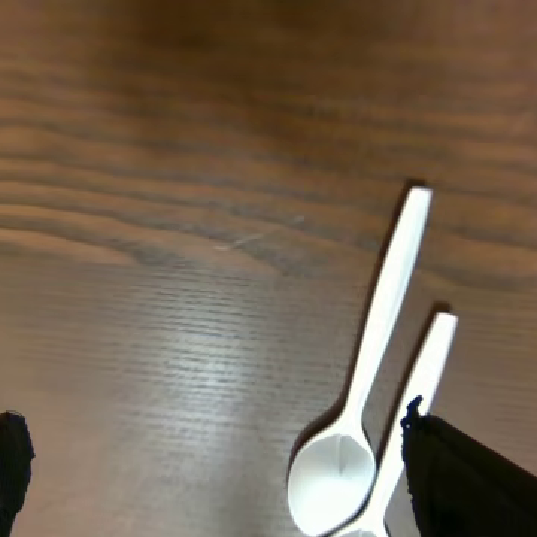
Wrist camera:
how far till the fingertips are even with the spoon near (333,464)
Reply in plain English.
Along the tool axis, the spoon near (333,464) sits beyond the tool tip by 3.4 in.
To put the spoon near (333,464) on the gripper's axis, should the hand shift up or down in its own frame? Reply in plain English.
In the gripper's frame, the vertical direction toward the spoon near (333,464) is down.
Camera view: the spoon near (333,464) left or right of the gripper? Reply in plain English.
To grasp the spoon near (333,464), the jaws have to slide right.
